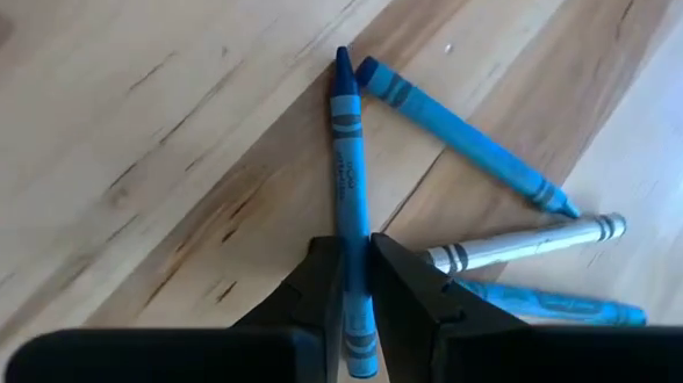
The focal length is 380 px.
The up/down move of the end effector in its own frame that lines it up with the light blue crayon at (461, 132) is 0.03 meters up.
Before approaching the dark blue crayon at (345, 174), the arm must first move 0.01 meters left and 0.03 meters up.
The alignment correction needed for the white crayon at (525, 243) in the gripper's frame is 0.04 meters right and 0.01 meters up.
